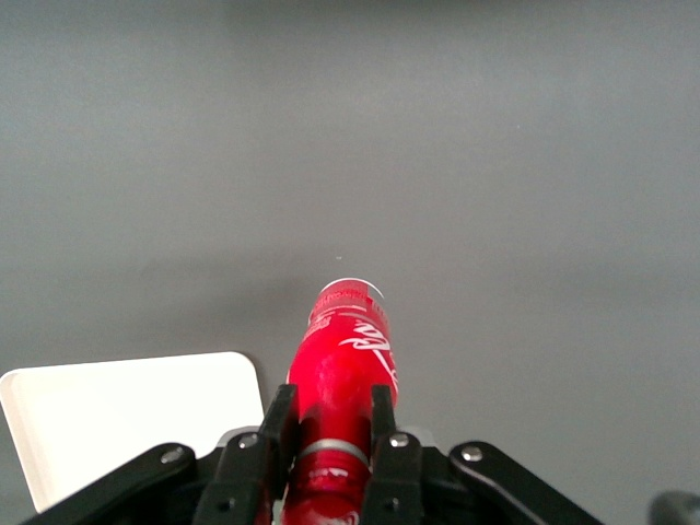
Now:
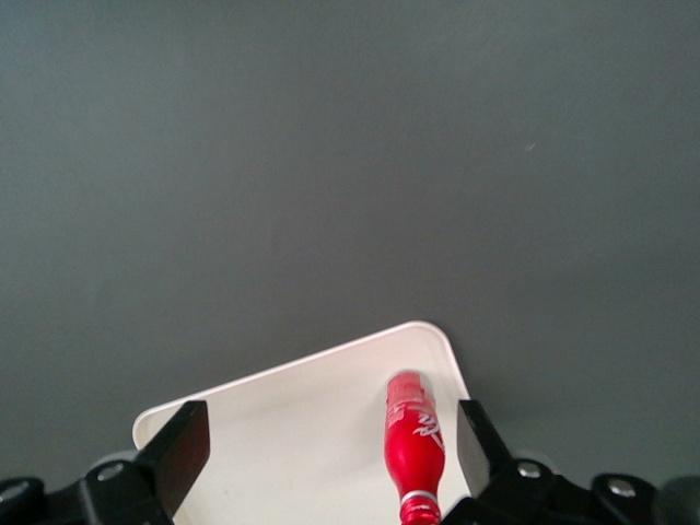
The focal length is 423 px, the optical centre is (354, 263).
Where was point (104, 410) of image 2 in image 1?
out of view
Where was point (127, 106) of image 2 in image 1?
[45, 166]
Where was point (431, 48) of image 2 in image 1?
[274, 191]
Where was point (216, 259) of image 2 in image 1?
[93, 288]
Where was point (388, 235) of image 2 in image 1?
[222, 302]
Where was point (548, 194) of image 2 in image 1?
hidden
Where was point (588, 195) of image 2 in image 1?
hidden
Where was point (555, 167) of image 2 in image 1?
hidden
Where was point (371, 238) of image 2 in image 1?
[209, 301]
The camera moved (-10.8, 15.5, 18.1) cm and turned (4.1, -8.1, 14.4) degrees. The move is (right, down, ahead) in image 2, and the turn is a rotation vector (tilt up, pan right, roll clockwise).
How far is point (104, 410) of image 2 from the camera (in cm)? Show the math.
In image 1: out of view, so can't triangulate
Estimated depth ≈ 46.1 cm
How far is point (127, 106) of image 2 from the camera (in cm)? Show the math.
In image 1: (45, 166)
Lens distortion: small
Without the rotation = (45, 166) rotated by (-4.1, 8.1, -14.4) degrees = (121, 269)
Shift in y = 269 - 106 = 163 px
Pixels from centre = 269 - 263 = 6 px
Depth = (focal length × move down - pixels from centre × move ahead) / shift = (423 × 15.5 - 6 × 18.1) / 163 = (6556.5 - 108.6) / 163 = 6447.9 / 163 = 39.6 cm
